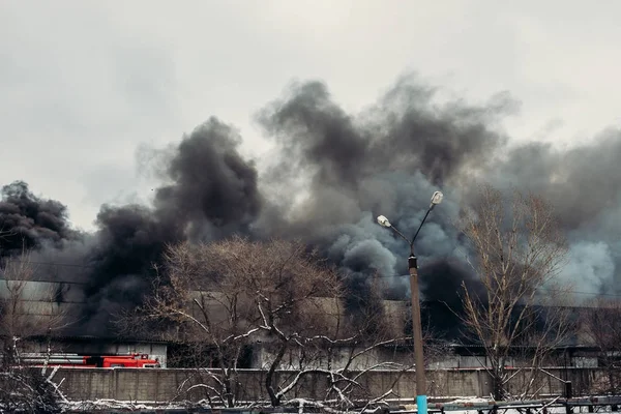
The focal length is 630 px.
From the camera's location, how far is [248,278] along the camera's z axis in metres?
22.8

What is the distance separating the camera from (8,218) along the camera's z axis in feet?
180

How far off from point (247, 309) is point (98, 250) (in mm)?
36697

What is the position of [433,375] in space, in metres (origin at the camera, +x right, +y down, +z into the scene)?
(5.47, 7.50, 28.23)

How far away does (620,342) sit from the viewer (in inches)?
1208

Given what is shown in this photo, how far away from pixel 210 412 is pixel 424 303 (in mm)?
36032

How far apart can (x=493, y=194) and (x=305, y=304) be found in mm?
9865

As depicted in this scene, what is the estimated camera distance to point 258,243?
25.3 meters

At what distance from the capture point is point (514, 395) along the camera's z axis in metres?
27.2

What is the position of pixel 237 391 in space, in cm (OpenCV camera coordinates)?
(-254, 644, 2205)

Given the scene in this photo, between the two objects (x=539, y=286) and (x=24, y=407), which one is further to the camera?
(x=539, y=286)

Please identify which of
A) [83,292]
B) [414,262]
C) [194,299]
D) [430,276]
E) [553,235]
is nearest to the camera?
[414,262]

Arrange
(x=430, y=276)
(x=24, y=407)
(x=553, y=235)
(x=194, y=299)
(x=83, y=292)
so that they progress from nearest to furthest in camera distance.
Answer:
(x=24, y=407) → (x=194, y=299) → (x=553, y=235) → (x=83, y=292) → (x=430, y=276)

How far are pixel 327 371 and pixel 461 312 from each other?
3377 cm

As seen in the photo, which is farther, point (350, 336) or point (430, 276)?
point (430, 276)

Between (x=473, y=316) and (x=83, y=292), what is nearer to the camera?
(x=473, y=316)

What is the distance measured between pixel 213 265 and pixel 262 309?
2834 millimetres

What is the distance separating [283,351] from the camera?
2173 cm

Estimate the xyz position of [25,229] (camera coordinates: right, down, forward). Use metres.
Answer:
(-24.99, 1.95, 55.47)

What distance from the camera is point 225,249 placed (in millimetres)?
23344

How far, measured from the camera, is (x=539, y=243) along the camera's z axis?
1036 inches

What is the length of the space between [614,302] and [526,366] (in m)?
25.7

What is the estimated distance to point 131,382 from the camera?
2503cm
